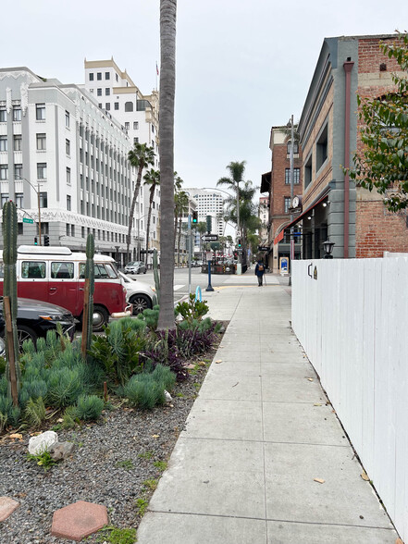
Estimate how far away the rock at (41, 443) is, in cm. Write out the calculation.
Endpoints: (27, 449), (58, 437)
Real span ≈ 29.5 cm
Apparent span = √((58 - 27)² + (449 - 437)²) = 33 px
Focal length ≈ 410 px
Distance = focal length × real span / apparent span = 410 × 29.5 / 33 = 366.5 cm
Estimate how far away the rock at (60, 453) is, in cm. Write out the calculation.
Endpoints: (49, 451), (72, 451)
Real span ≈ 20.1 cm
Apparent span = 72 - 49 = 23 px
Distance = focal length × real span / apparent span = 410 × 20.1 / 23 = 358.3 cm
